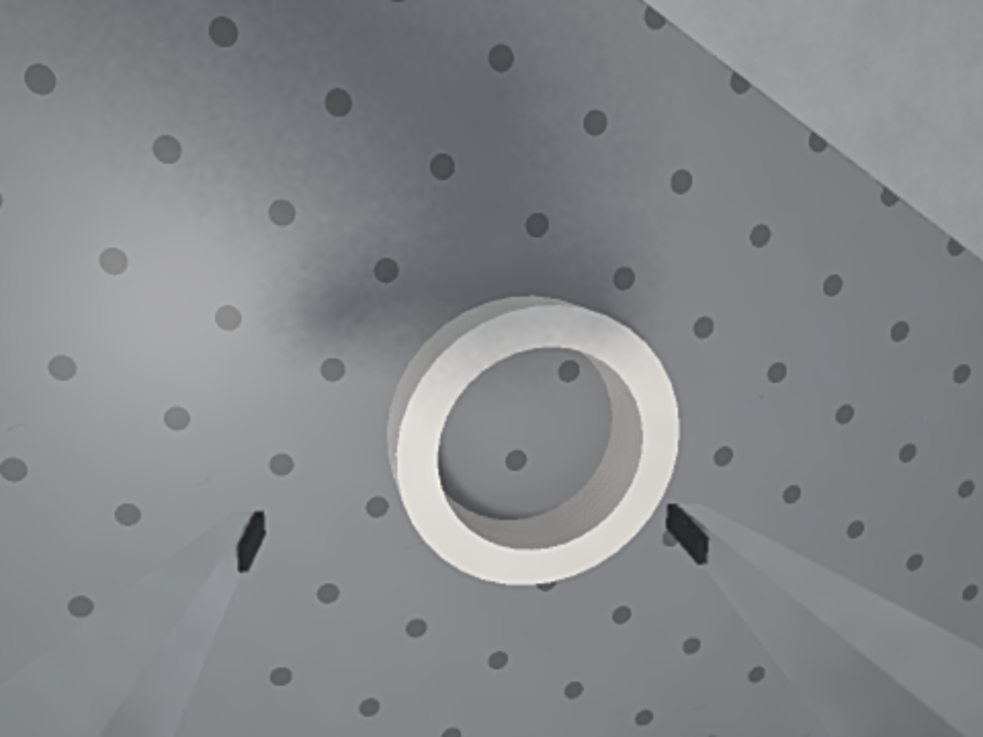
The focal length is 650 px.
Query: If the end effector should aim straight at the point at (x=596, y=82), what in-plane move is needed, in cm? Just the number. Positive means left and down.
Result: (-5.5, -10.4)
Query: Is the gripper pointing at the point at (x=390, y=332) tightly enough, meaning within 1cm?
Result: Nope.
Query: Euclidean distance, fingertips → the roll of tape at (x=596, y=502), in cm? Just the number.
Result: 14.2
Query: My camera shows the point at (x=488, y=654); should I move up or down in this frame to point straight at it?
Result: down
